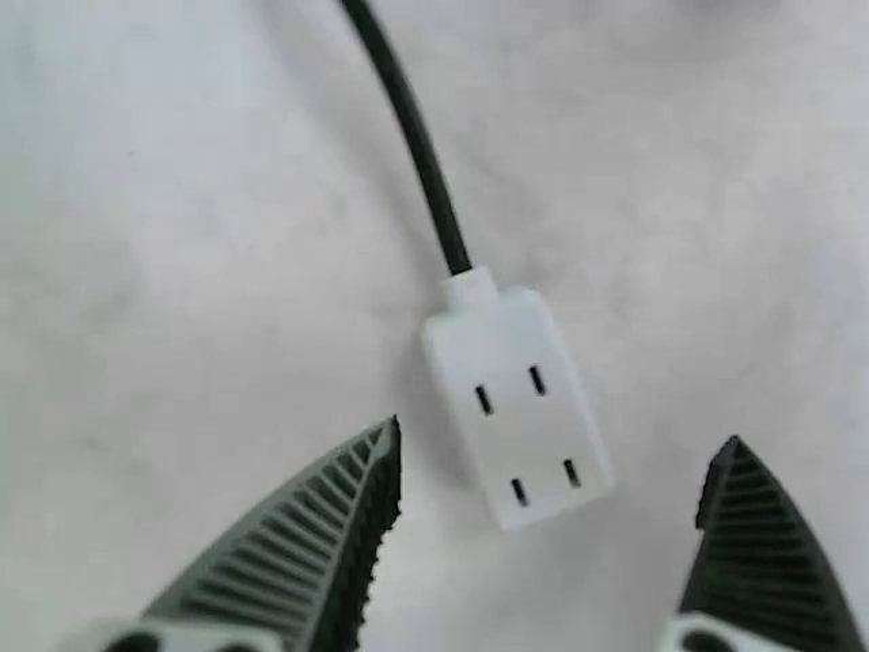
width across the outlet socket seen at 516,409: 1.2 inches
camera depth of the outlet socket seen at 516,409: 5.3 inches
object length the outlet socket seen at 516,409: 2.3 inches
